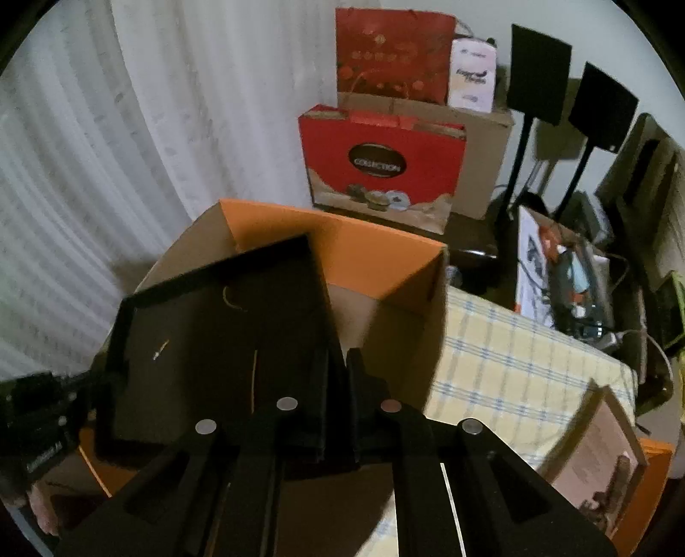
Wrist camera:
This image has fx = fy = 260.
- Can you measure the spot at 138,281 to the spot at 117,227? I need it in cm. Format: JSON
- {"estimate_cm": 11.2}
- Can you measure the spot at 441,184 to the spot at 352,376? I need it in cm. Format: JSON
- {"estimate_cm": 46.7}
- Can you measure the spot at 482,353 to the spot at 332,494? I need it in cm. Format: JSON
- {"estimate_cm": 19.2}
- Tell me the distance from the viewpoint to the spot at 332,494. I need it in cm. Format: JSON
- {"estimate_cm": 16.6}
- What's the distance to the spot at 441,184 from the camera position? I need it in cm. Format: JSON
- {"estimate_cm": 45.4}
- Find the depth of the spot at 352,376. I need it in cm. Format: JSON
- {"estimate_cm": 9.6}
